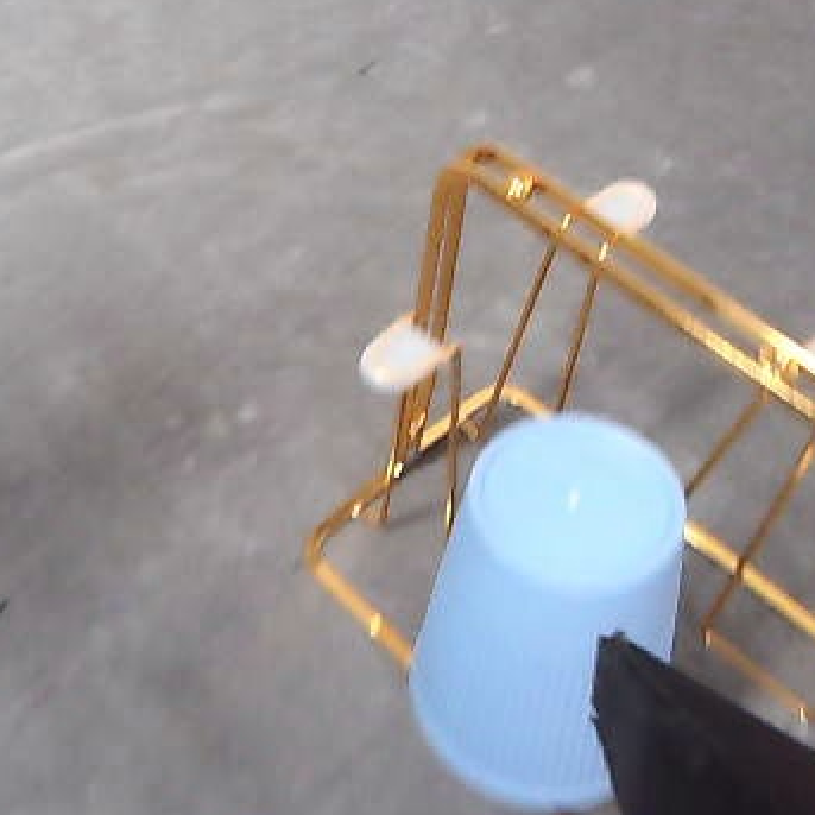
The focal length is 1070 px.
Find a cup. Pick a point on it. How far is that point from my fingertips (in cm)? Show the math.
Where the fingertips would meet: at (265, 676), depth ≈ 12.3 cm
Cup: at (561, 554), depth ≈ 27.8 cm
Ahead = object depth - fingertip depth = 27.8 - 12.3 = 15.5 cm
Right of the fingertips ≈ 7.8 cm
Down from the fingertips ≈ 0.6 cm
Distance = √(ahead² + right² + down²) = √(15.5² + 7.8² + 0.6²) = 17.4 cm
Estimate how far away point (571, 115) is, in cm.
59.3
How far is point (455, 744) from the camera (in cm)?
34.5
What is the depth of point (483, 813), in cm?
38.3
